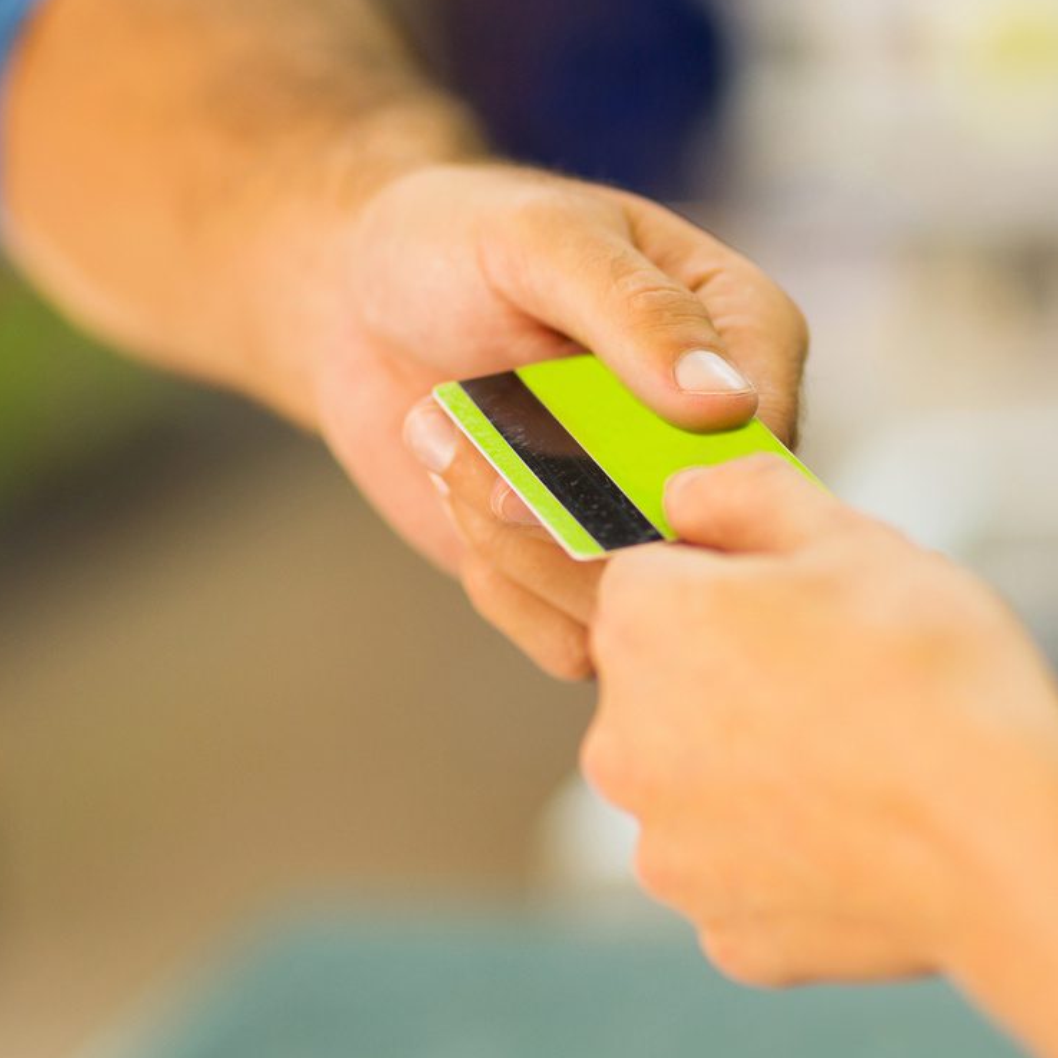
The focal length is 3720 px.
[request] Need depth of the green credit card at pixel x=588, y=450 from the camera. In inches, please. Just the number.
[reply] 27.0
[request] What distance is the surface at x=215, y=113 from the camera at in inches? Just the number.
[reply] 36.2
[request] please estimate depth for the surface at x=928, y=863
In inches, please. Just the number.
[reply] 23.7
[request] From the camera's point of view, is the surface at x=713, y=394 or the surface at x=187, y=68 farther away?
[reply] surface at x=187, y=68
